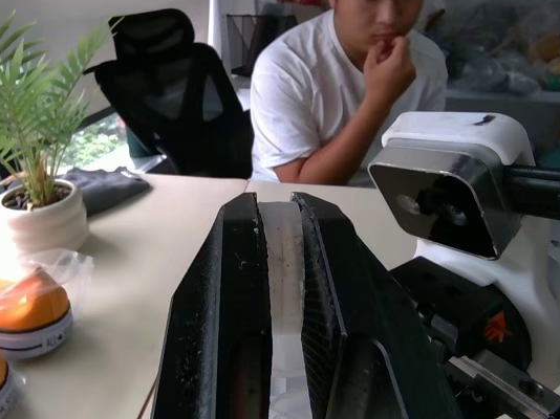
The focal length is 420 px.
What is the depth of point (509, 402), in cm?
11.5
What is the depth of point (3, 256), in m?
0.482
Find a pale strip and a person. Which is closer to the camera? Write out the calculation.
Pale strip: at (282, 270), depth ≈ 8.4 cm
Person: at (359, 62), depth ≈ 83.3 cm
Compare the depths: 8.4 < 83.3
Closer to the camera: pale strip
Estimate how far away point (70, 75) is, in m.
0.425
